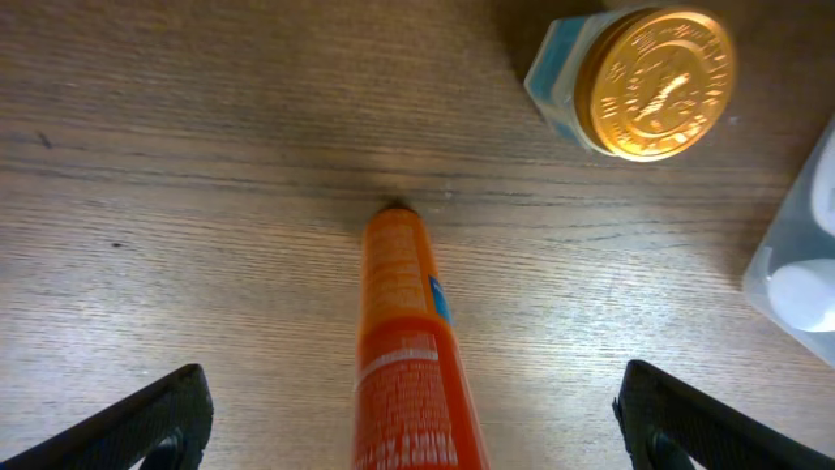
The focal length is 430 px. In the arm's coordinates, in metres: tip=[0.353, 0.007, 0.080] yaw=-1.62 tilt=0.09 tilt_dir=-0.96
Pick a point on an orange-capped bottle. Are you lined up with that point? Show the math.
Orange-capped bottle: at (415, 430)
Spot straight below the gripper: (414, 385)
Gap right in the picture ≈ 0.000 m
Gap up in the picture ≈ 0.005 m (measured in the arm's xy plane; from this camera angle, the point appears below the landing spot)
Picture right, in the arm's axes = (cos(yaw), sin(yaw)) = (cos(-1.62), sin(-1.62)) = (-0.049, -0.999)
Picture up, in the arm's axes = (-sin(yaw), cos(yaw)) = (0.999, -0.049)
Move = gap right · picture right + gap up · picture up = 0.000 · (-0.049, -0.999) + 0.005 · (0.999, -0.049) = (0.005, 0.000) m
Goal = tip + move = (0.353, 0.007) + (0.005, 0.000) = (0.358, 0.007) m
Distance to move = √(0.005² + 0.000²) = 0.005 m
Lined up (within 0.02 m)? 0.005 < 0.02, so yes
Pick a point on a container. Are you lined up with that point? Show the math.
Container: at (789, 274)
Spot straight below the gripper: (414, 385)
Gap right in the picture ≈ 0.162 m
Gap up in the picture ≈ -0.014 m (measured in the arm's xy plane; from this camera angle, the point appears above the landing spot)
Picture right, in the arm's axes = (cos(yaw), sin(yaw)) = (cos(-1.62), sin(-1.62)) = (-0.049, -0.999)
Picture up, in the arm's axes = (-sin(yaw), cos(yaw)) = (0.999, -0.049)
Move = gap right · picture right + gap up · picture up = 0.162 · (-0.049, -0.999) + (-0.014) · (0.999, -0.049) = (-0.022, -0.161) m
Goal = tip + move = (0.353, 0.007) + (-0.022, -0.161) = (0.331, -0.154) m
Distance to move = √((-0.022)² + (-0.161)²) = 0.162 m
Lined up (within 0.02 m)? 0.162 ≥ 0.02, so no
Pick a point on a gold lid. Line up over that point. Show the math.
Gold lid: at (656, 76)
Spot straight below the gripper: (414, 385)
Gap right in the picture ≈ 0.066 m
Gap up in the picture ≈ 0.064 m
Picture right, in the arm's axes = (cos(yaw), sin(yaw)) = (cos(-1.62), sin(-1.62)) = (-0.049, -0.999)
Picture up, in the arm's axes = (-sin(yaw), cos(yaw)) = (0.999, -0.049)
Move = gap right · picture right + gap up · picture up = 0.066 · (-0.049, -0.999) + 0.064 · (0.999, -0.049) = (0.061, -0.069) m
Goal = tip + move = (0.353, 0.007) + (0.061, -0.069) = (0.414, -0.062) m
Distance to move = √(0.061² + (-0.069)²) = 0.092 m
Already lined up (within 0.02 m)? 0.092 ≥ 0.02, so no
